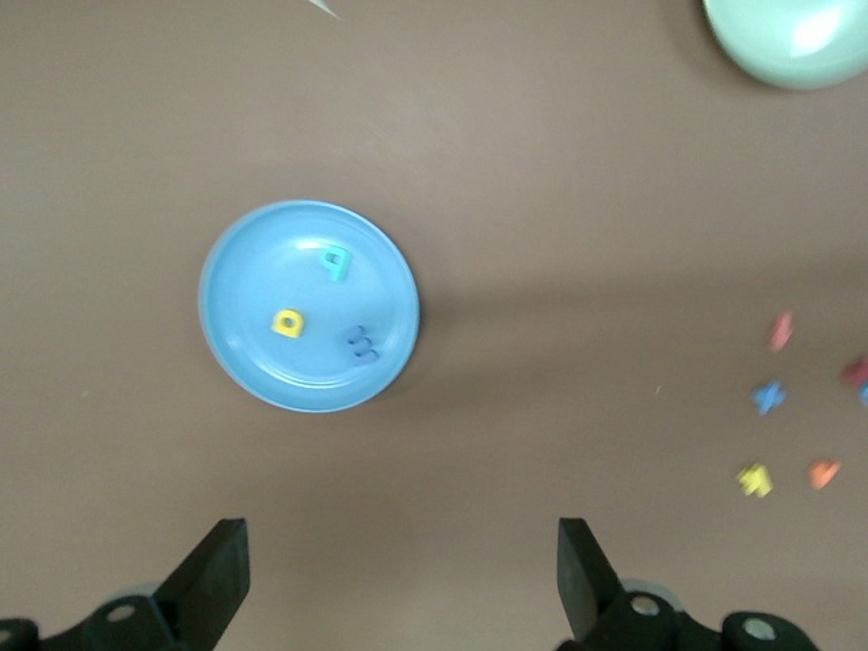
Left or right of the gripper: the blue plate at [308, 299]? Answer: Left.
